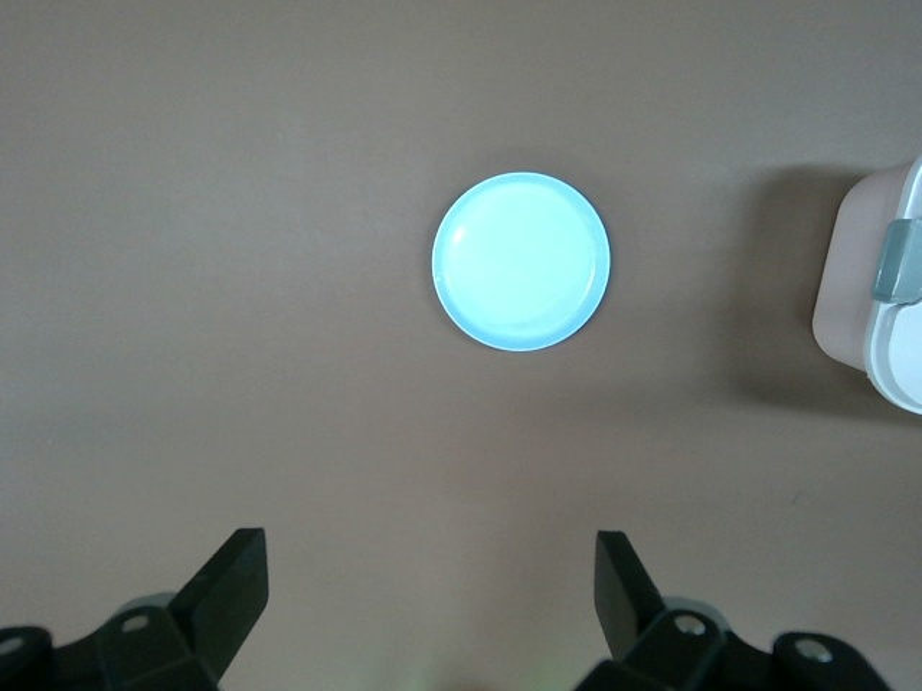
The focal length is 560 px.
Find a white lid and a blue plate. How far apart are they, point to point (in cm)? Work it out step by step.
White lid: pixel (895, 330), depth ≈ 44.2 cm
Blue plate: pixel (520, 252), depth ≈ 59.7 cm
Gap in the image plane ≈ 29.8 cm
Depth gap = 59.7 - 44.2 = 15.5 cm
Total distance = sqrt(gap in the image plane^2 + depth gap^2) = sqrt(29.8^2 + 15.5^2) = 33.6 cm
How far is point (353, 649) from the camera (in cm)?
69.8
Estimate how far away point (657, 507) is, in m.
0.642
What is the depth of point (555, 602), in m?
0.670
